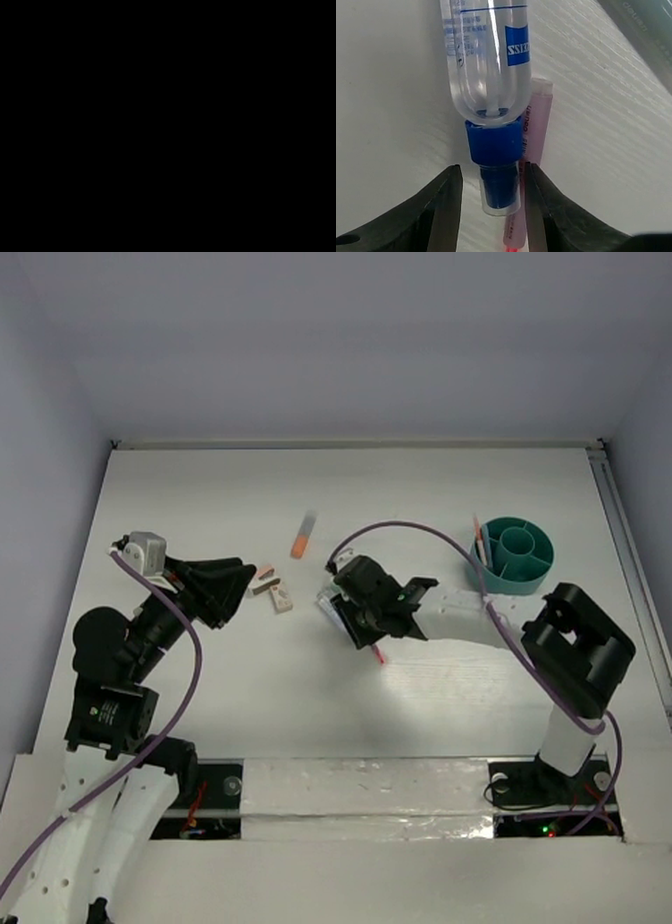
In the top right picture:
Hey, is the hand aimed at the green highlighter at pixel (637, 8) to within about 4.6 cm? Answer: Nope.
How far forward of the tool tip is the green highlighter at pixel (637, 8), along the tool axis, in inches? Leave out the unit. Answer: 1.4
